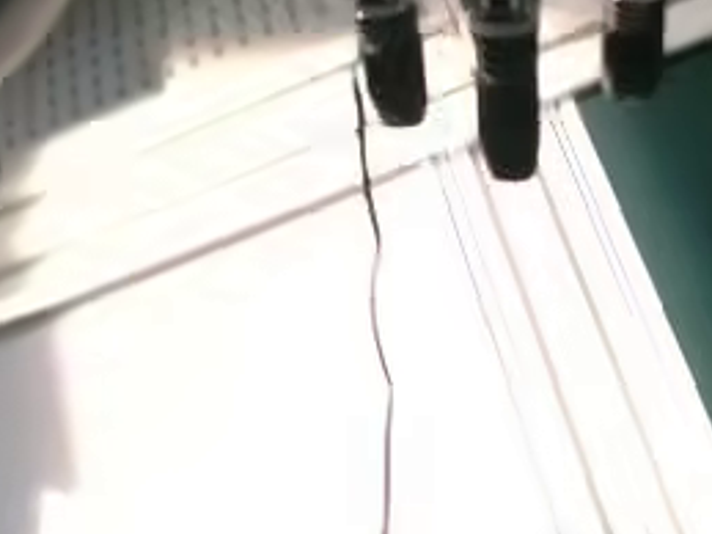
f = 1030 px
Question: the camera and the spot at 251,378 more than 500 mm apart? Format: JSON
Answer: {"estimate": true}

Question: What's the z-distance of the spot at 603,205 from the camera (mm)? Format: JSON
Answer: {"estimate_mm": 660}

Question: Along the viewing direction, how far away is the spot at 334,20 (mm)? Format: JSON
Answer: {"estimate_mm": 786}

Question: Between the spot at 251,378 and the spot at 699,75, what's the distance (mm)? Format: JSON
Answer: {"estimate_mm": 367}

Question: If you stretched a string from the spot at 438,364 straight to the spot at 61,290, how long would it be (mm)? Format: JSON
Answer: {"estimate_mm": 291}

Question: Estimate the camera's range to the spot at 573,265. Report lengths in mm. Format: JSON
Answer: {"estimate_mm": 654}

